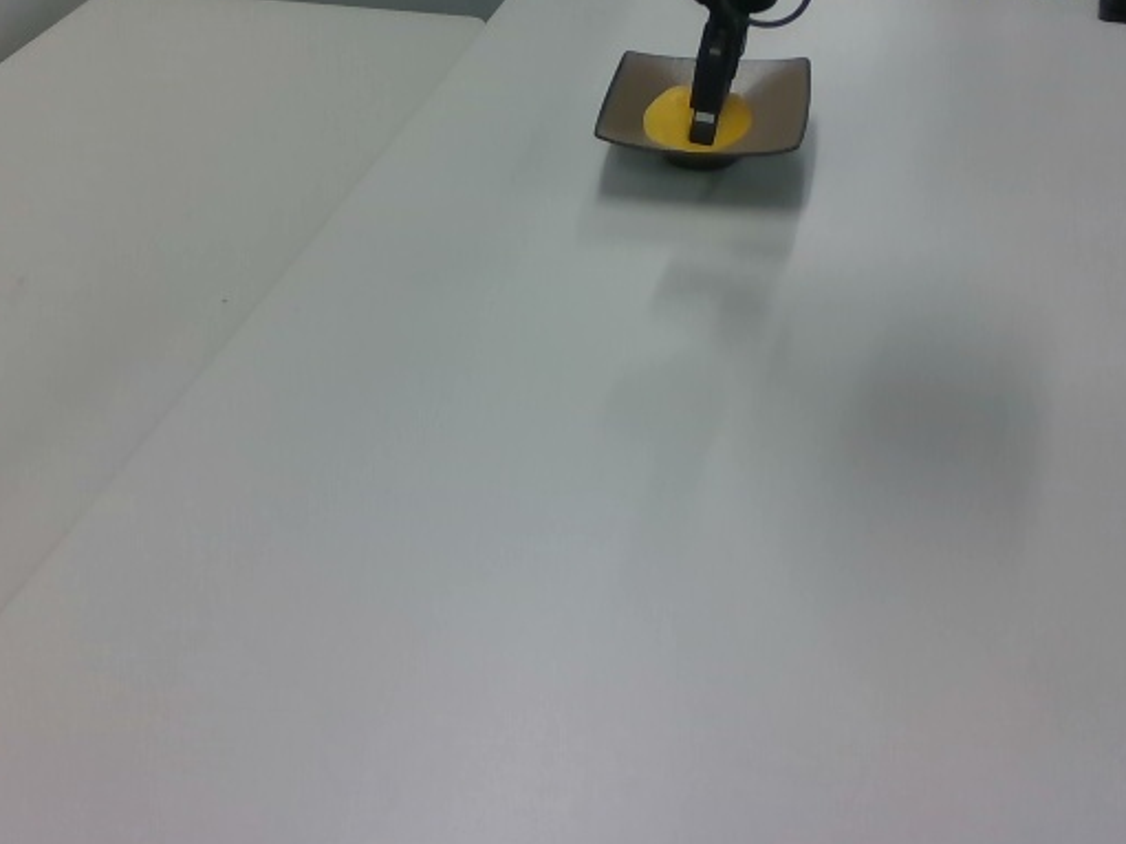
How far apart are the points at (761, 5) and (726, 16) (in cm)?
3.0
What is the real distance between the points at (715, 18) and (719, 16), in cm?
0.4
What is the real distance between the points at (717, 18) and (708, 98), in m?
0.07
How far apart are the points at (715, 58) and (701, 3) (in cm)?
5.2
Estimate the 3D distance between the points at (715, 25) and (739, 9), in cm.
2.4
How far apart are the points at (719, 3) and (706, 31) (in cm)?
4.0
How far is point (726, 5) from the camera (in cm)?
110.3
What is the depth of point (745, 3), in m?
1.10
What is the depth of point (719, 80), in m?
1.11
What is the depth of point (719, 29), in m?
1.12
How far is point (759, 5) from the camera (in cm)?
110.4
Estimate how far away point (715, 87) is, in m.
1.12
